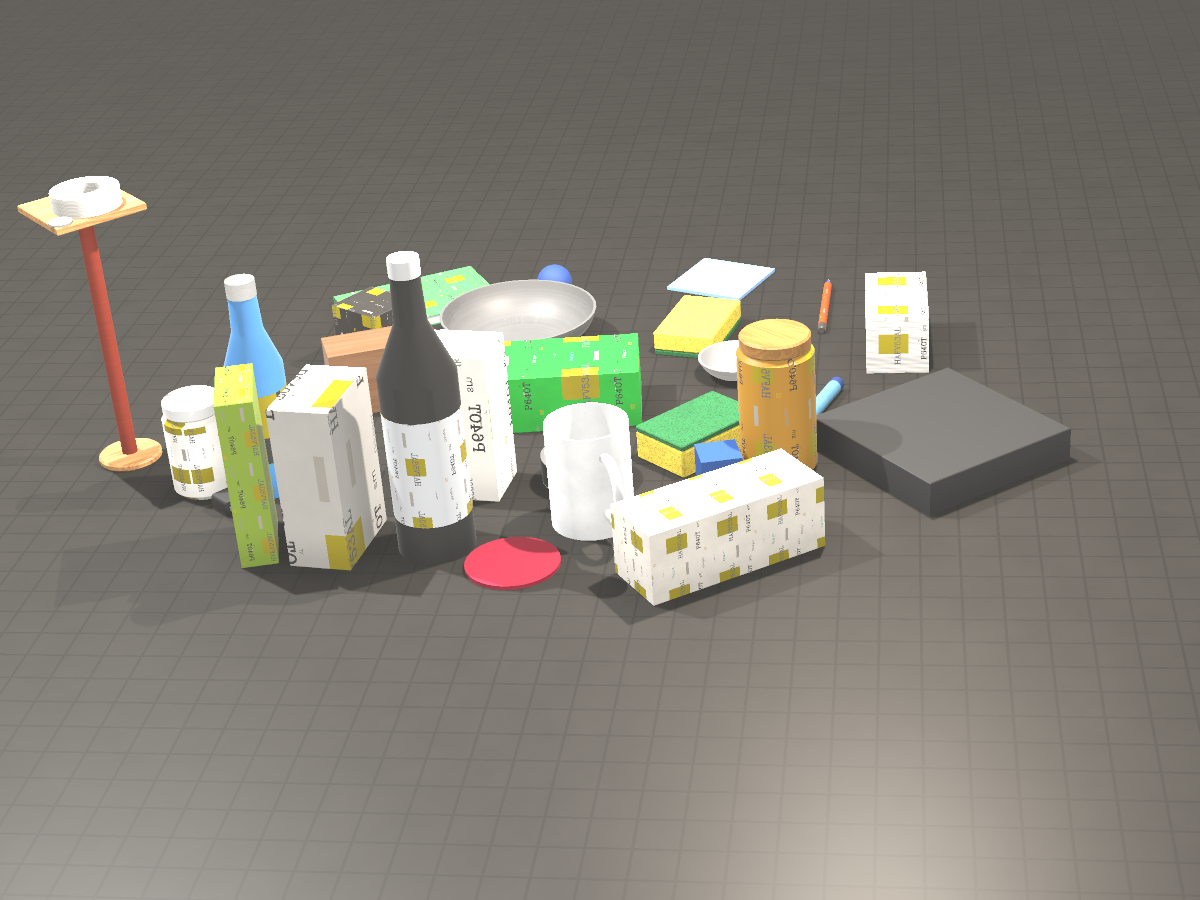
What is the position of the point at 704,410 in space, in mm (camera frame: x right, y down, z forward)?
(108, -41, 2155)

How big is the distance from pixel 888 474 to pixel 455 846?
0.653m

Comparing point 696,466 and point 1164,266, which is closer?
point 696,466

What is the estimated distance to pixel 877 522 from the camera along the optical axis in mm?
1998

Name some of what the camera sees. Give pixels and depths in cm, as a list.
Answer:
- mug (587, 467): 196.9 cm
- marker (828, 394): 222.0 cm

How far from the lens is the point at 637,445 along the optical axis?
7.035 feet

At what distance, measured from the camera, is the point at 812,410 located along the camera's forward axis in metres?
2.061

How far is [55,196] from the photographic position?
6.787ft

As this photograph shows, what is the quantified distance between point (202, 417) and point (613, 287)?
64.3 cm

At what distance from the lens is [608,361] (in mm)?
2213

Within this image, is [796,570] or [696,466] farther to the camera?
[696,466]

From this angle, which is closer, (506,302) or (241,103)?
(506,302)

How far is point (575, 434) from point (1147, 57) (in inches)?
61.91

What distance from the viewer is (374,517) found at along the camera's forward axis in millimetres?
2038

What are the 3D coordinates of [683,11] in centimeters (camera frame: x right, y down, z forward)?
(14.5, -76.4, 362.0)

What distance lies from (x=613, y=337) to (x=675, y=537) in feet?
1.462

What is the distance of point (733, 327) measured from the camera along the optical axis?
7.907 feet

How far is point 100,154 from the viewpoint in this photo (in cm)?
315.2
